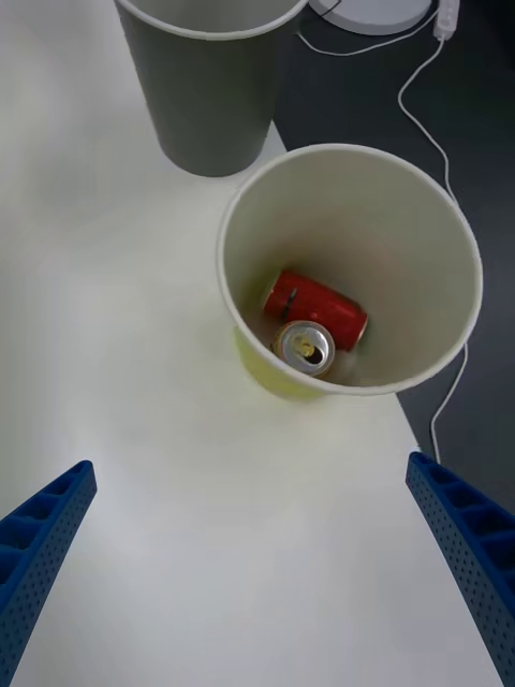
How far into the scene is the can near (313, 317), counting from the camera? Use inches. roughly 19.6 in
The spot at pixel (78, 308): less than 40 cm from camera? no
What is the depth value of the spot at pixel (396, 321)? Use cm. roughly 45.2 cm
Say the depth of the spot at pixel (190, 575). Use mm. roughly 461 mm
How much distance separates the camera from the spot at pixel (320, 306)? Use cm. roughly 49.6 cm
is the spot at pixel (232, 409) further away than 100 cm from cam no
